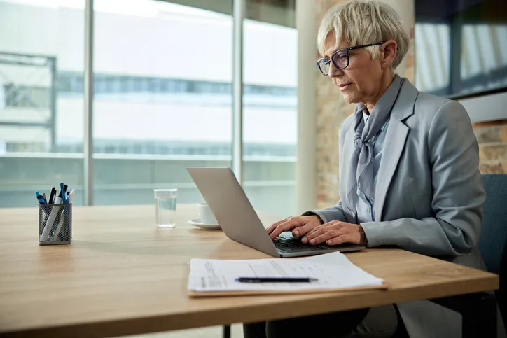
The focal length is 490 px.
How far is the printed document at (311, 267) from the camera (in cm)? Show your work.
Opposite edges: (187, 289), (383, 279)
Physical span parallel to the image plane ~ 33.8 cm
Span in pixels = sqrt((383 - 187)**2 + (289 - 279)**2) = 196 px
Depth = focal length * physical span / span in pixels = 490 * 33.8 / 196 = 84.5 cm
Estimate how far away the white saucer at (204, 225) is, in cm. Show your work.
Opposite edges: (188, 220), (221, 229)
Physical span parallel to the image plane ~ 10.3 cm
Span in pixels = sqrt((221 - 188)**2 + (229 - 220)**2) = 34 px
Depth = focal length * physical span / span in pixels = 490 * 10.3 / 34 = 148.4 cm
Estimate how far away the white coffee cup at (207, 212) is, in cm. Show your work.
Opposite edges: (200, 203), (210, 224)
Physical span parallel to the image plane ~ 7.3 cm
Span in pixels = sqrt((210 - 200)**2 + (224 - 203)**2) = 23 px
Depth = focal length * physical span / span in pixels = 490 * 7.3 / 23 = 155.5 cm
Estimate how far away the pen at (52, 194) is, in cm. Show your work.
Opposite edges: (54, 185), (50, 204)
Physical span parallel to the image plane ~ 4.6 cm
Span in pixels = sqrt((54 - 50)**2 + (204 - 185)**2) = 19 px
Depth = focal length * physical span / span in pixels = 490 * 4.6 / 19 = 118.6 cm
